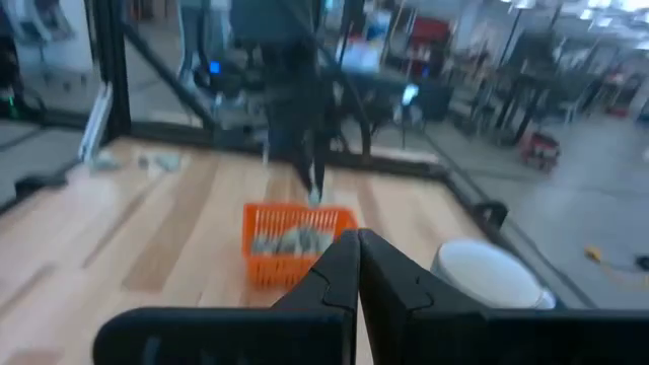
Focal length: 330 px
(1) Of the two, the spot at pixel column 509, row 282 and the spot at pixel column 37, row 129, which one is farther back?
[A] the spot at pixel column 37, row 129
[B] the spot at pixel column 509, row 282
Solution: A
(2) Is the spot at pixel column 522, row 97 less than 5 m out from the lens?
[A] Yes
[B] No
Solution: A
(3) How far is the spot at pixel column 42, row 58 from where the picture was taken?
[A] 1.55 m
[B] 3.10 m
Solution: B
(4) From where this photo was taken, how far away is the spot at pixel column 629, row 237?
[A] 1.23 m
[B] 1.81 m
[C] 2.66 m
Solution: C
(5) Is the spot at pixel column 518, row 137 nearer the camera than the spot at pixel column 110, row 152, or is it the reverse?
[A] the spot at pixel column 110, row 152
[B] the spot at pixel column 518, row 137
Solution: A
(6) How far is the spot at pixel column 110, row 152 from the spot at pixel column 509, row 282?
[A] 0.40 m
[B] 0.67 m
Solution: B
